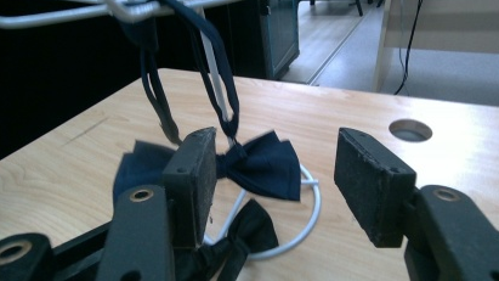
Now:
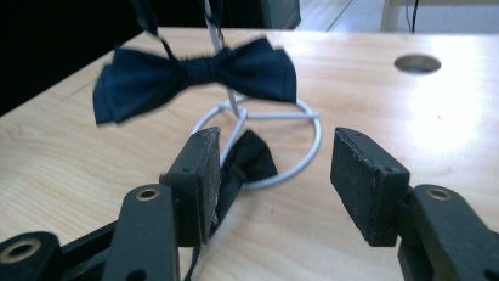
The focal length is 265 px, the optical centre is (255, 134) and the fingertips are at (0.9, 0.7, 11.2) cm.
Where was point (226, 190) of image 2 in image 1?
[231, 265]
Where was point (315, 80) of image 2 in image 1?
[314, 141]
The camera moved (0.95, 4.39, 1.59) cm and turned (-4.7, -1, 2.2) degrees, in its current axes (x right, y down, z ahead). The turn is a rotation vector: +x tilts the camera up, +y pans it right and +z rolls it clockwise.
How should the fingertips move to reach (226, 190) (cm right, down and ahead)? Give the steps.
In image 1: (231, 265)
Lens distortion: small
With the camera's turn undone = (231, 265) rotated by (4.7, 1, -2.2) degrees = (241, 240)
Shift in y = 240 − 190 = 50 px
Pixels from centre = 240 − 134 = 106 px
Depth = (focal length × move down − pixels from centre × move ahead) ÷ shift = (265 × 4.39 − 106 × 1.59) ÷ 50 = (1163.35 − 168.54) ÷ 50 = 994.81 ÷ 50 = 19.9 cm
Right of the camera = (x − centre x) × depth ÷ focal length = (226 − 255) × 19.9 ÷ 265 = -2.2 cm
Down from the camera = (y − centre y) × depth ÷ focal length = (190 − 134) × 19.9 ÷ 265 = 4.2 cm
From the fingertips = (right, down, depth) − fingertips = (-2.2, 4.2, 19.9) − (0.9, 0.7, 11.2) = (-3.1, 3.5, 8.7) cm
Between the fingers? no
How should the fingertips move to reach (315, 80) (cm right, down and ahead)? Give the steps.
In image 1: (314, 141)
Lens distortion: small
With the camera's turn undone = (314, 141) rotated by (4.7, 1, -2.2) degrees = (319, 117)
Shift in y = 117 − 80 = 37 px
Pixels from centre = 117 − 134 = -17 px
Depth = (focal length × move down − pixels from centre × move ahead) ÷ shift = (265 × 4.39 − (-17) × 1.59) ÷ 37 = (1163.35 − (-27.03)) ÷ 37 = 1190.38 ÷ 37 = 32.2 cm
Right of the camera = (x − centre x) × depth ÷ focal length = (315 − 255) × 32.2 ÷ 265 = 7.3 cm
Down from the camera = (y − centre y) × depth ÷ focal length = (80 − 134) × 32.2 ÷ 265 = -6.6 cm
From the fingertips = (right, down, depth) − fingertips = (7.3, -6.6, 32.2) − (0.9, 0.7, 11.2) = (6.4, -7.3, 21.0) cm
Between the fingers? no
